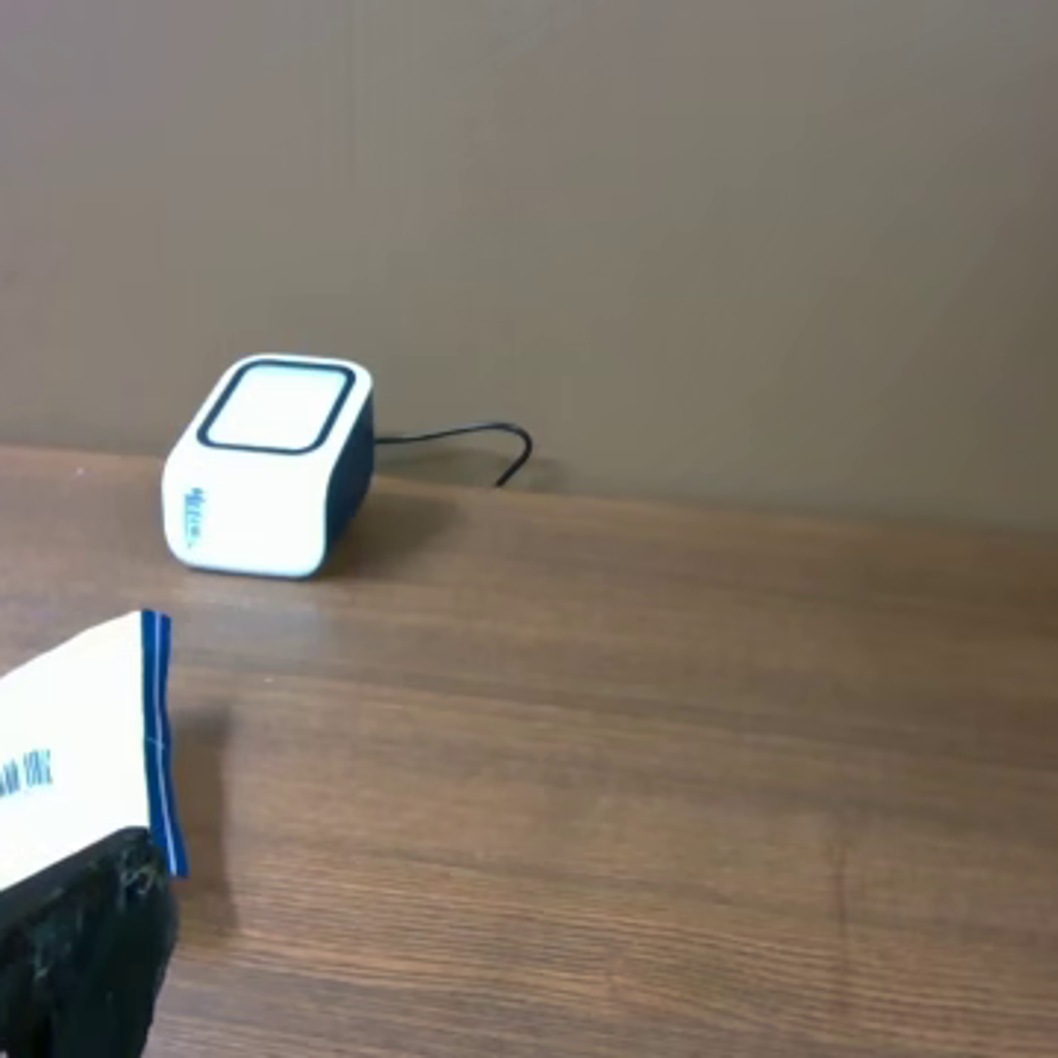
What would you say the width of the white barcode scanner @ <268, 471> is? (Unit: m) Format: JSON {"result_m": 0.106}
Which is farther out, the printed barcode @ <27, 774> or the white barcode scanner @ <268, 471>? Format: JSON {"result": "white barcode scanner"}
